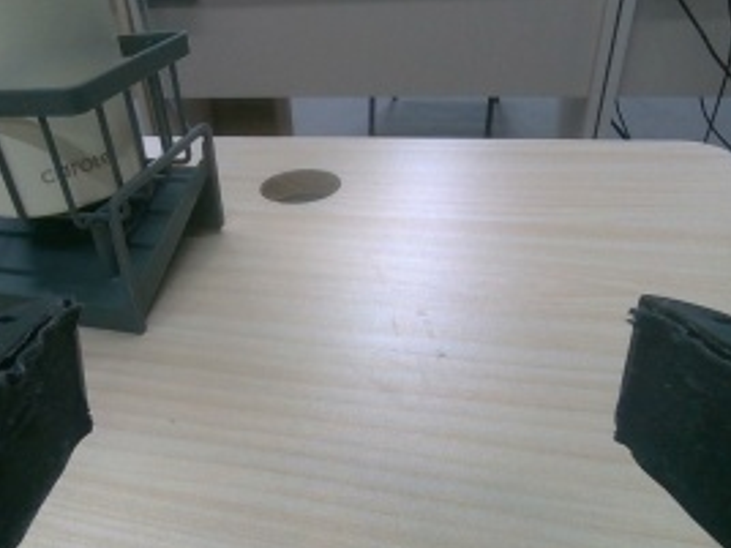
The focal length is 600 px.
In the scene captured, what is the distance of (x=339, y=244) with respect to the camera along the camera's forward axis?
307 mm

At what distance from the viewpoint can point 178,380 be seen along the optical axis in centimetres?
22.1

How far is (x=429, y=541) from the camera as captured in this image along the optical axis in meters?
0.167

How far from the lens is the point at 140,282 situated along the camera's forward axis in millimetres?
246

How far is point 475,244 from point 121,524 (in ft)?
0.676

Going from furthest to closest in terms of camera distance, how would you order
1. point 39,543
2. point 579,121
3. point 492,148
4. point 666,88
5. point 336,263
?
point 579,121 > point 666,88 > point 492,148 > point 336,263 > point 39,543

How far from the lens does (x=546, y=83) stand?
1.517m

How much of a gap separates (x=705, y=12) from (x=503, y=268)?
1348 mm

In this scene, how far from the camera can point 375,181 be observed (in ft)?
1.219

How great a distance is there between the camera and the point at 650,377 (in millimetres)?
89

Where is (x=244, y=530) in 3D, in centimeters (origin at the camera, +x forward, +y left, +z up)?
(16.8, 3.5, -7.4)

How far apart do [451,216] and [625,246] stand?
0.279 feet

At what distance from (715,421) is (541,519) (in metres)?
0.107

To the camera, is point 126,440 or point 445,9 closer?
point 126,440

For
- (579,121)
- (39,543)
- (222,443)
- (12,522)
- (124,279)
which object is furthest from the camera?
(579,121)

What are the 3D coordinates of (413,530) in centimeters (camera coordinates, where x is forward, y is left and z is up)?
(16.9, -1.3, -7.2)

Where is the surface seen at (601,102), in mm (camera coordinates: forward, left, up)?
(1489, -555, 409)

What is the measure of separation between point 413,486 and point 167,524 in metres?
0.074

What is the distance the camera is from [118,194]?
0.720ft

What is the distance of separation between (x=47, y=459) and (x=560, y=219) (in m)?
0.294

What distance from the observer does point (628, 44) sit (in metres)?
1.409

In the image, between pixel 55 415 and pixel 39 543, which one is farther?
pixel 39 543

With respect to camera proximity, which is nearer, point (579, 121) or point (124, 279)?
point (124, 279)
